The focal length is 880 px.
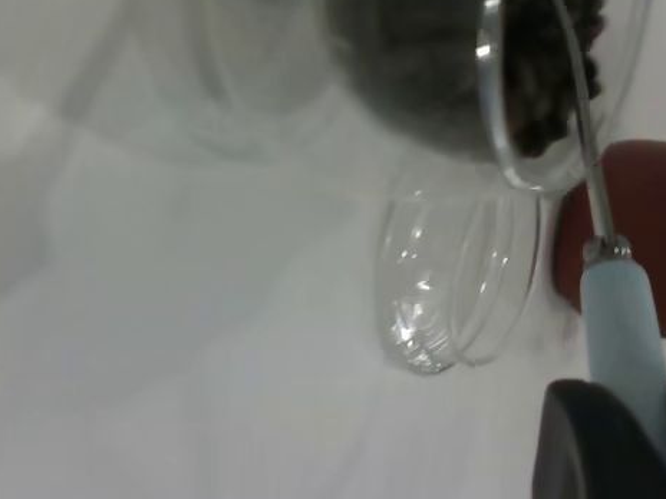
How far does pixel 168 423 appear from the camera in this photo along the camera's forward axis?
23.0 cm

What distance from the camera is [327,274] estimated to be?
0.906ft

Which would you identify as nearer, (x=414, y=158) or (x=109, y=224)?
(x=109, y=224)

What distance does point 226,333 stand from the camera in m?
0.241

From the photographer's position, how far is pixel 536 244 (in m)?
0.409

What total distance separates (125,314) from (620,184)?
26.8 cm

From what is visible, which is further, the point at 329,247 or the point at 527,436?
the point at 527,436

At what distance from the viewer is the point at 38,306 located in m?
0.187

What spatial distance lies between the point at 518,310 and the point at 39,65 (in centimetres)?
28.4

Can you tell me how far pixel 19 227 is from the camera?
17.9 cm

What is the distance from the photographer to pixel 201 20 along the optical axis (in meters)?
0.208

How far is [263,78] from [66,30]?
6.4cm

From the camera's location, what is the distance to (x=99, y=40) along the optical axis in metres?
0.185

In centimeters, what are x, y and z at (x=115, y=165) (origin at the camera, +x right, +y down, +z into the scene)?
(-4.9, -1.9, 19.6)

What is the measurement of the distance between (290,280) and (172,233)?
0.054 meters

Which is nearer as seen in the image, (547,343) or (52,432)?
(52,432)

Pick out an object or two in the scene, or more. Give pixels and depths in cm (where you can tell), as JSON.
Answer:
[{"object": "clear coffee cup", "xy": [406, 48]}, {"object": "empty cup lid", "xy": [457, 280], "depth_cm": 35.1}, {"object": "blue spoon", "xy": [627, 320]}]

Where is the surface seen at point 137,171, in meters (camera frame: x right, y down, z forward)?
(-0.045, -0.018, 0.201)
